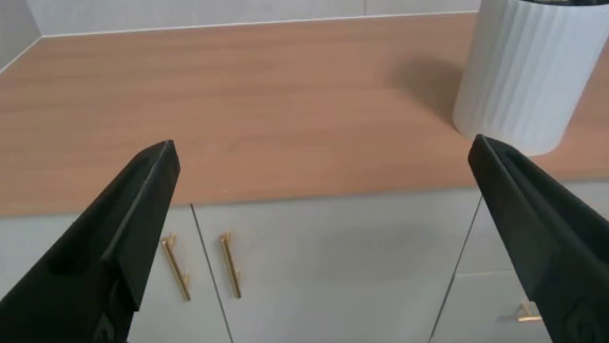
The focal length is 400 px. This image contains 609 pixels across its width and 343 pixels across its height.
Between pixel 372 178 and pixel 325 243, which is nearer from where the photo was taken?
pixel 372 178

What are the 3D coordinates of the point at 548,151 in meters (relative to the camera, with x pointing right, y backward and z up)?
(0.327, -0.538, 0.027)

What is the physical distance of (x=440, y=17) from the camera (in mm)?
959

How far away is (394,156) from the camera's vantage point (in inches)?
21.17

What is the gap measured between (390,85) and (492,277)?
37.7 cm

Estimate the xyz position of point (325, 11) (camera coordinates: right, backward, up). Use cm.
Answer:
(4.9, -95.6, 38.5)

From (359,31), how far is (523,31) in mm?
502

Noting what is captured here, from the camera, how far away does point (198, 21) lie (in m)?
0.951

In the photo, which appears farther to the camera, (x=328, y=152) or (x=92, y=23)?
(x=92, y=23)

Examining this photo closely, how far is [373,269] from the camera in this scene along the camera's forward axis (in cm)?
64.8

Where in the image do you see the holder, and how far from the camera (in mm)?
(531, 57), 456 mm

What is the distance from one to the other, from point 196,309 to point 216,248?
7.42 inches

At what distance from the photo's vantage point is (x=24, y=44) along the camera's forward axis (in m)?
0.848

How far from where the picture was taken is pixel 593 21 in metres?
0.422

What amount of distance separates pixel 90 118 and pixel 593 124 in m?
0.775

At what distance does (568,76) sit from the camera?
0.462 metres

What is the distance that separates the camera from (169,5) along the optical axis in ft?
3.027

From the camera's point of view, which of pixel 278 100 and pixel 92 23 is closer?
pixel 278 100
